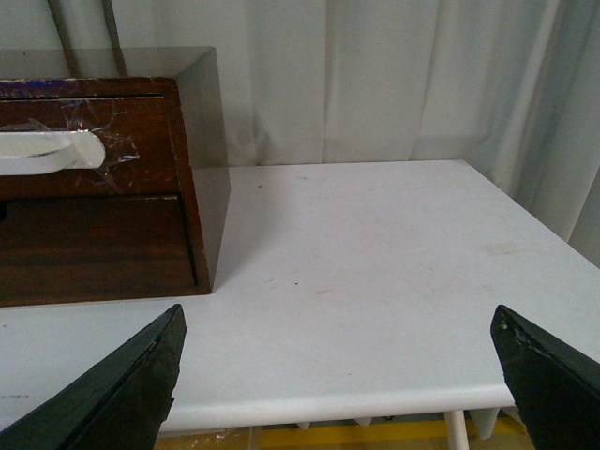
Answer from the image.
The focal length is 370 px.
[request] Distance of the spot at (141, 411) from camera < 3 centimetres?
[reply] no
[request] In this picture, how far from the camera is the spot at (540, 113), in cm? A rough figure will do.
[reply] Maybe 63 centimetres.
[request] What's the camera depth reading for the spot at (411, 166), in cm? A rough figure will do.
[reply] I'd estimate 69 centimetres.
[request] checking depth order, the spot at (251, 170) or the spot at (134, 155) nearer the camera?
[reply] Looks like the spot at (134, 155).
